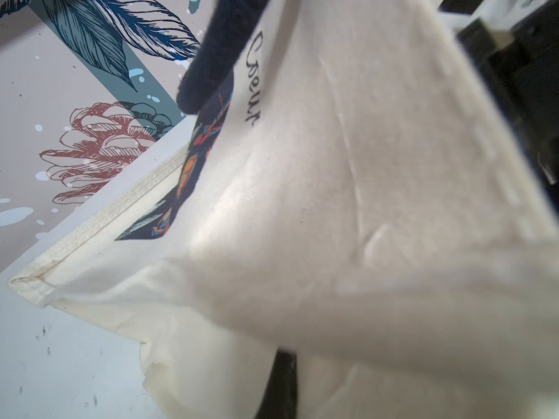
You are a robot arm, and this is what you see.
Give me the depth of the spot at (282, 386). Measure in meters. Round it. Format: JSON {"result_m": 0.07}
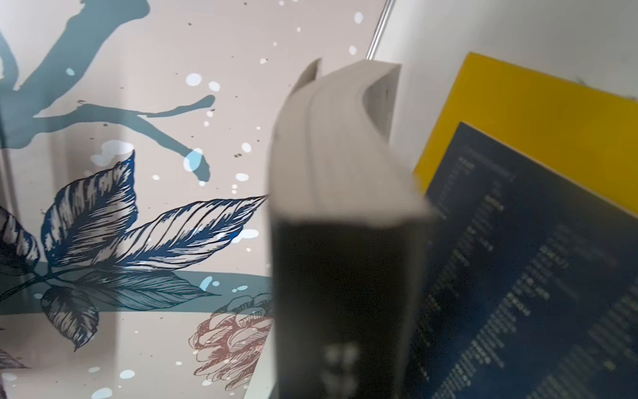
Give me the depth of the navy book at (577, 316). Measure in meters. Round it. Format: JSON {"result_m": 0.12}
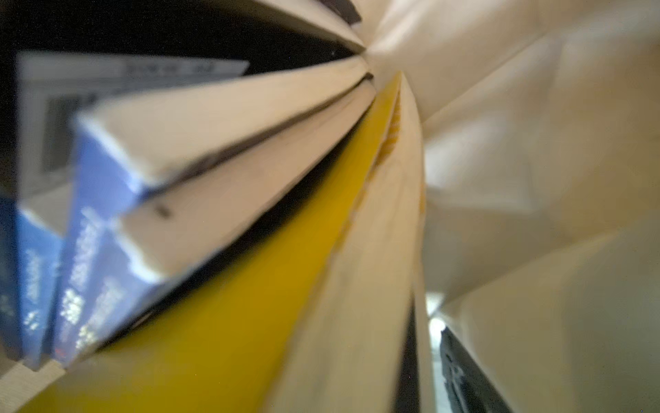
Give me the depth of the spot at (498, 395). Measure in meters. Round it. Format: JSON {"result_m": 0.07}
